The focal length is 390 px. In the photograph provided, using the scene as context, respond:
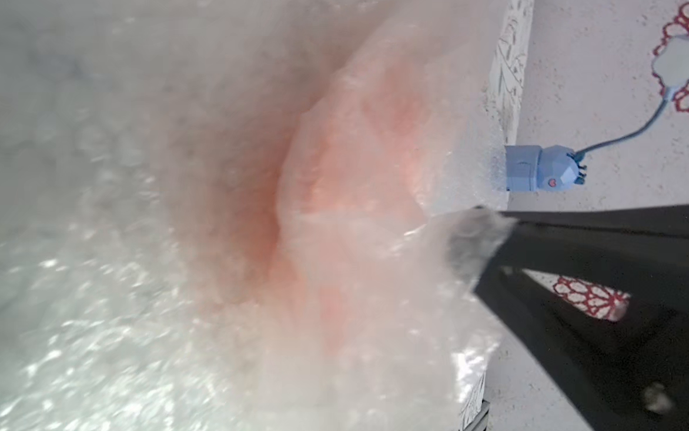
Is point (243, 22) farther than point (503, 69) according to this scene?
No

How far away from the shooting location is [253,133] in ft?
0.559

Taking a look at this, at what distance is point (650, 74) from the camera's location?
2.146 feet

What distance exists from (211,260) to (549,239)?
11.9 centimetres

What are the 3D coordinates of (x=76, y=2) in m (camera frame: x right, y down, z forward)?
(-0.078, -0.058, 0.111)

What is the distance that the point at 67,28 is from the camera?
10.9 cm

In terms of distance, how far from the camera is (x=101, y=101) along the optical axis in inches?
4.65

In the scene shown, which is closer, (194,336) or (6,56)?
(6,56)

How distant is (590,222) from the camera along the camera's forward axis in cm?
11.1

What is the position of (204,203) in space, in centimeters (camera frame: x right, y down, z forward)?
(-5.6, -0.4, 15.2)

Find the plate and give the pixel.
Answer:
(347, 178)

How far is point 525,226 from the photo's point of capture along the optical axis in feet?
0.365

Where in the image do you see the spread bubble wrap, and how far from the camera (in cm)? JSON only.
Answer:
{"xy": [18, 343], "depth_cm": 10.3}

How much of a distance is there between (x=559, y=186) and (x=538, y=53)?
311 millimetres

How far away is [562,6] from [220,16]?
750 mm

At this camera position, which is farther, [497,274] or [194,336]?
[194,336]

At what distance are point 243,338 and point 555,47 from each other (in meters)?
0.757

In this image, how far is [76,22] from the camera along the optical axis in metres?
0.111

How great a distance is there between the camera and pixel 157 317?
0.138 m
